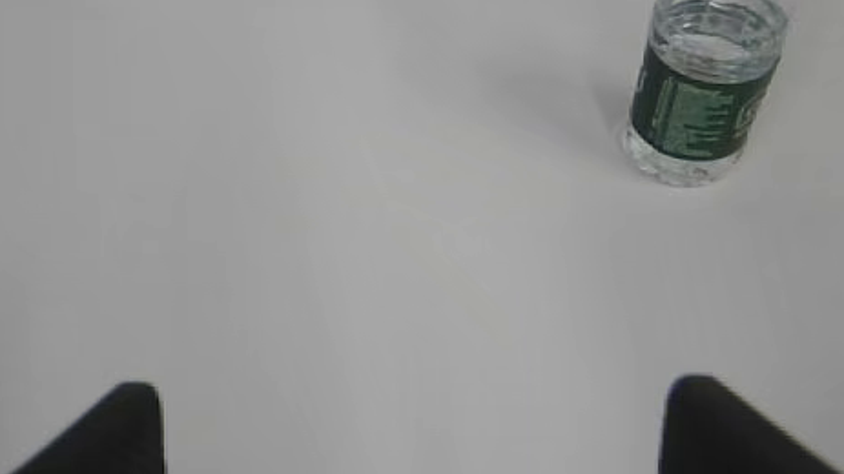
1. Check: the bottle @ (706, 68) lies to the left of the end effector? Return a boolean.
false
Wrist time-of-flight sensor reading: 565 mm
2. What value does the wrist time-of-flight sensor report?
565 mm
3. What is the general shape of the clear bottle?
The bottle is roughly cylindrical.
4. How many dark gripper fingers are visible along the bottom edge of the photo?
Two dark gripper fingers are visible.
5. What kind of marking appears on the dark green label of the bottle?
Lighter printed markings
